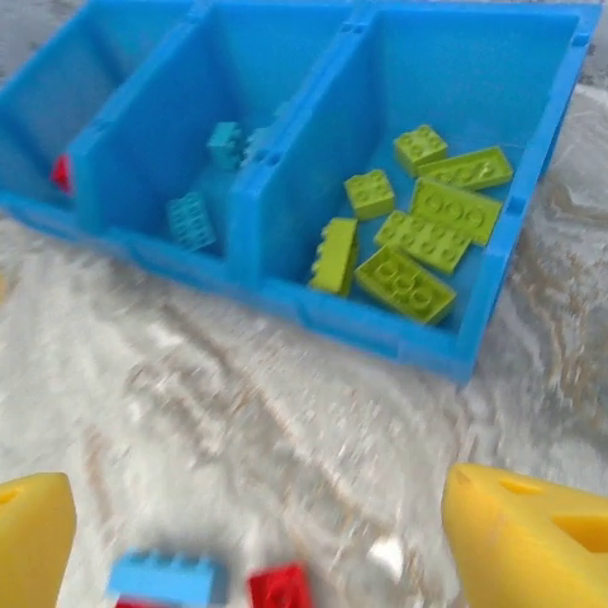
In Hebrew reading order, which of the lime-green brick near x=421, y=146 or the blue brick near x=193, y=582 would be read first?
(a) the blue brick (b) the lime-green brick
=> (b) the lime-green brick
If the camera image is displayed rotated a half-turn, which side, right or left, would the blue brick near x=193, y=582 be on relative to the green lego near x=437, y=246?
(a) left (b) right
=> (b) right
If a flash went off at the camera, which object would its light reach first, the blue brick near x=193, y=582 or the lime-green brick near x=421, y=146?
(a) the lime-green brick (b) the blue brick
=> (b) the blue brick
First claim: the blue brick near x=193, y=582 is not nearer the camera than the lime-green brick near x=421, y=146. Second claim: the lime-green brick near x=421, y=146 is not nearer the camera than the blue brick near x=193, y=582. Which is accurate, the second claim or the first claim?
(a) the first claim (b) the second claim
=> (b) the second claim
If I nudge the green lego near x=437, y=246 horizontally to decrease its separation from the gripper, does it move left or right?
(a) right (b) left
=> (b) left
